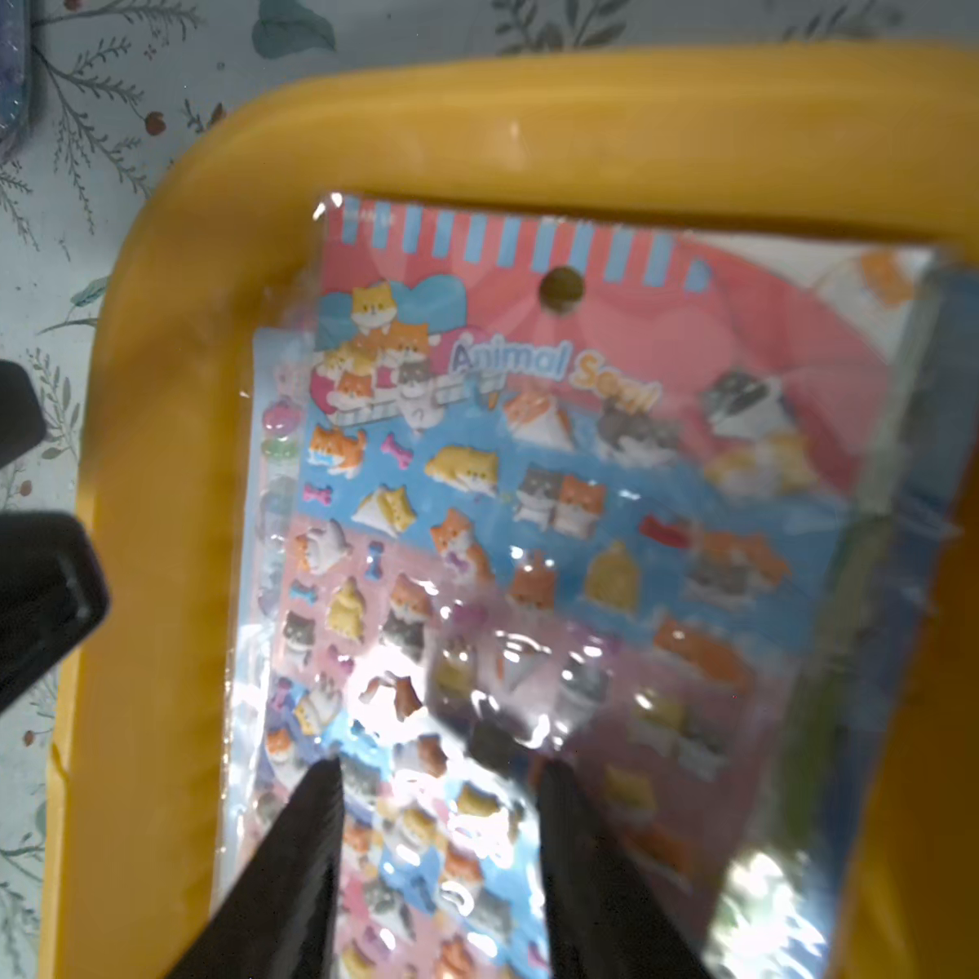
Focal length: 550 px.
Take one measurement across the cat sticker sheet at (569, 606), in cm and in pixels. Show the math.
Actual size ≈ 10.7 cm
Edge pixels: (254, 578), (812, 628)
Apparent size = √((812 − 254)² + (628 − 578)²) = 560 px
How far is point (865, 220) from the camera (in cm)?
7.3
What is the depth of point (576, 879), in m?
0.073
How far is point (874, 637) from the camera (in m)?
0.086
